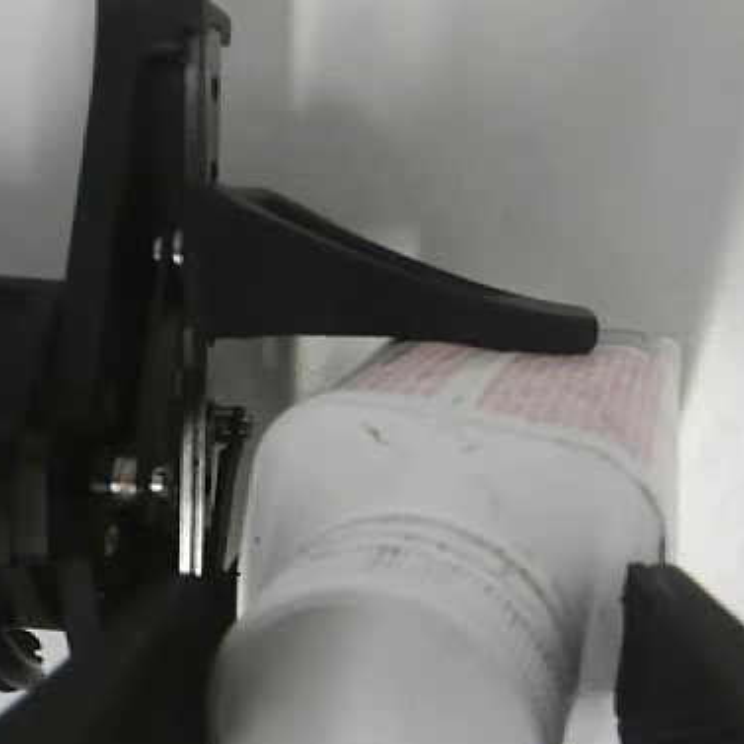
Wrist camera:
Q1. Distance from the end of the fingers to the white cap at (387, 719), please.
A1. 0.026 m

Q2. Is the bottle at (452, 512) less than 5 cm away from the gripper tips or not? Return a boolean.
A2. True

